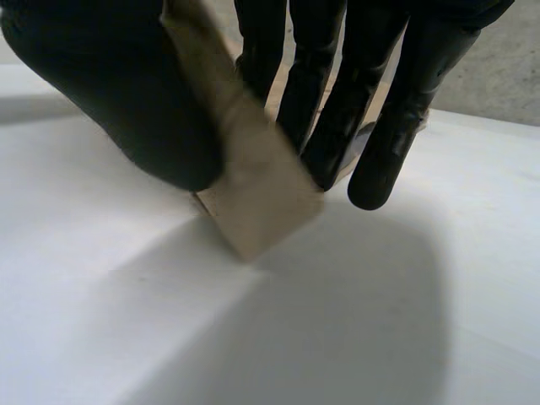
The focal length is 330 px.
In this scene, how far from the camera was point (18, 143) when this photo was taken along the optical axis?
32.2 centimetres

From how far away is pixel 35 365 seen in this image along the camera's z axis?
0.455ft

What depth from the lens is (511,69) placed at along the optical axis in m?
0.493

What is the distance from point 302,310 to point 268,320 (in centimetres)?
1.8

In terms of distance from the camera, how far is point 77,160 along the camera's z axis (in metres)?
0.293

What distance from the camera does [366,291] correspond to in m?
0.184

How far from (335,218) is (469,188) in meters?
0.144

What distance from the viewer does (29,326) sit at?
155 mm

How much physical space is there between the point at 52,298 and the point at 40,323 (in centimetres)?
1.5

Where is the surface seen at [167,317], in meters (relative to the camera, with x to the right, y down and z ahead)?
(-0.049, 0.058, 0.162)

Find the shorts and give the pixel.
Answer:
[254, 203]

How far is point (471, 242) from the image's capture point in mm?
226

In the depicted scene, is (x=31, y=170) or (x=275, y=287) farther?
(x=31, y=170)

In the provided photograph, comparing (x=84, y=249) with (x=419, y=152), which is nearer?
(x=84, y=249)

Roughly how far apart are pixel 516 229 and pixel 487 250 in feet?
0.147

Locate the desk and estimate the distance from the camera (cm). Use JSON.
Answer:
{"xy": [127, 338], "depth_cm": 15.1}

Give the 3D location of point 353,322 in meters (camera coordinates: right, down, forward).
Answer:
(0.043, 0.061, 0.165)

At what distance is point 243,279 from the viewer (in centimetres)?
18.6
